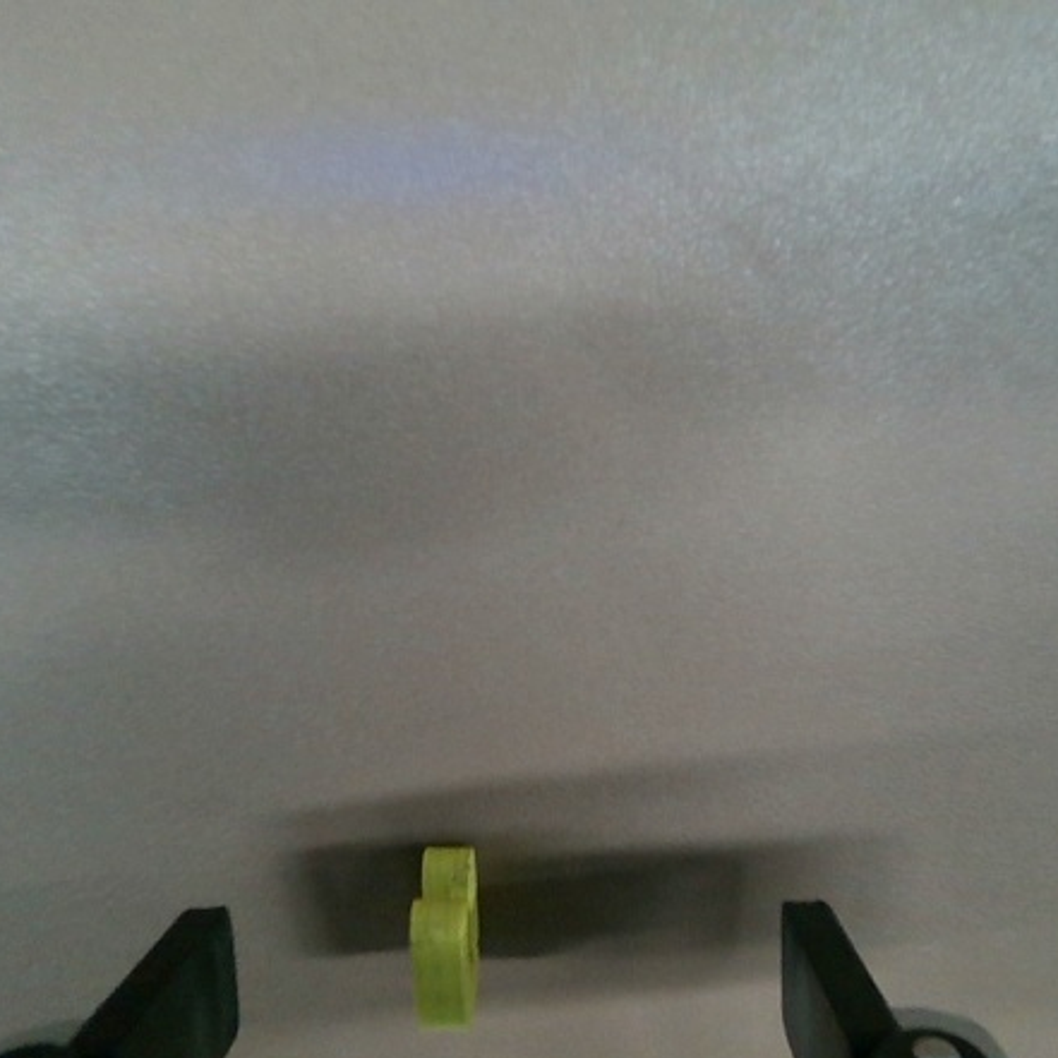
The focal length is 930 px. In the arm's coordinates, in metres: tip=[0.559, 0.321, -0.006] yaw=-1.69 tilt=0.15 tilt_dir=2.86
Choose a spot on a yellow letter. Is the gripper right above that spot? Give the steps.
Yellow letter: at (445, 932)
Where the gripper would land: (510, 917)
Offset right in the picture ≈ -0.008 m
Offset up in the picture ≈ 0.013 m
Picture right, in the arm's axes = (cos(yaw), sin(yaw)) = (cos(-1.69), sin(-1.69)) = (-0.119, -0.993)
Picture up, in the arm's axes = (-sin(yaw), cos(yaw)) = (0.993, -0.119)
Move = offset right × picture right + offset up × picture up = -0.008 × (-0.119, -0.993) + 0.013 × (0.993, -0.119) = (0.014, 0.006) m
Target = tip + move = (0.559, 0.321) + (0.014, 0.006) = (0.573, 0.327) m
Length of the move = √(0.014² + 0.006²) = 0.015 m
Lined up (within 0.02 m)? 0.015 < 0.02, so yes
